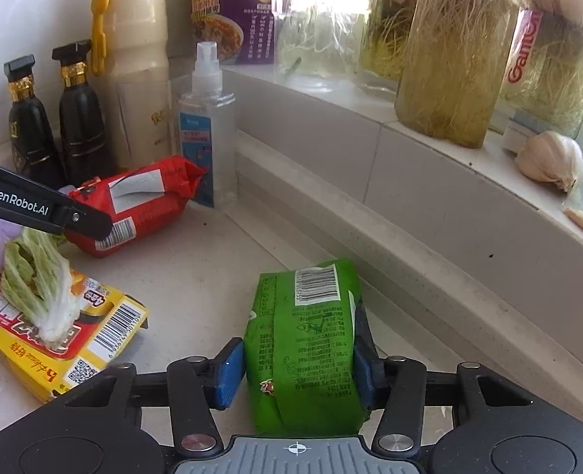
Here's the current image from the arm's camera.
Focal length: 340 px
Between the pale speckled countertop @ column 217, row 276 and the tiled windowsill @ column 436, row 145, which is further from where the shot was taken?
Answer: the pale speckled countertop
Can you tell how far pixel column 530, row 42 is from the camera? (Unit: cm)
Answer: 13.3 cm
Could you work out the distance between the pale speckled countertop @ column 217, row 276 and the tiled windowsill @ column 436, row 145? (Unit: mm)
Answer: 160 mm
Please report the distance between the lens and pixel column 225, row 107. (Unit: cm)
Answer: 23.1 cm
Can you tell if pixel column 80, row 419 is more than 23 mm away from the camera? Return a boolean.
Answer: true
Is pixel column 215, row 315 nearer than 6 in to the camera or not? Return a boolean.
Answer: false
